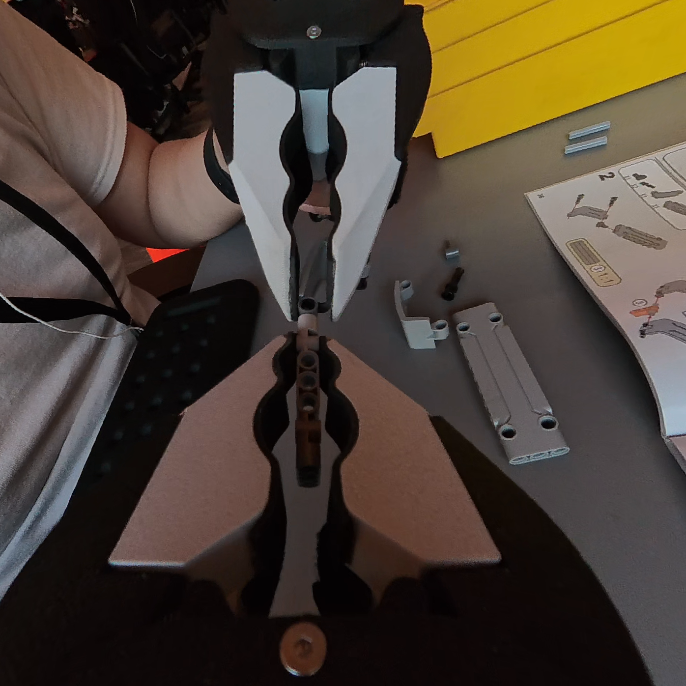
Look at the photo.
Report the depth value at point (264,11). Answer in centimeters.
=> 16.9 centimeters
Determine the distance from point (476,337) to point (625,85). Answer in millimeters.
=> 233 millimeters
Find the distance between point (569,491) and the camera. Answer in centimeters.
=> 16.1 centimeters
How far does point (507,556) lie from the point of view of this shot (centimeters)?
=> 6.5 centimeters
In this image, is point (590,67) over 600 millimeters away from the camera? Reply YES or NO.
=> NO
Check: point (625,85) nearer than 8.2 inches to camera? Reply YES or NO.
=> NO
